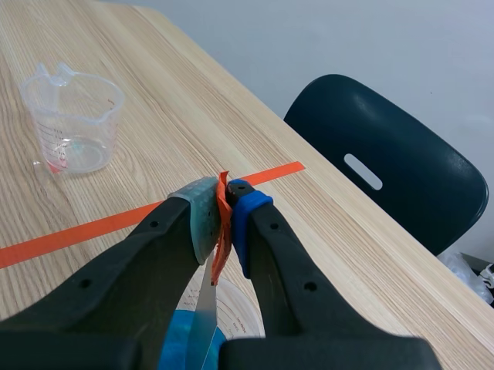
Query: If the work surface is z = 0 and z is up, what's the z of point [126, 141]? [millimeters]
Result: approx. 0 mm
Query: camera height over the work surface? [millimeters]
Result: approx. 274 mm
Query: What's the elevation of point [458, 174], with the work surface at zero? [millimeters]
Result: approx. 54 mm
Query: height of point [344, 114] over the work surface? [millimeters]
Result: approx. 21 mm
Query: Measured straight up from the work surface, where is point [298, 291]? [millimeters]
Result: approx. 219 mm
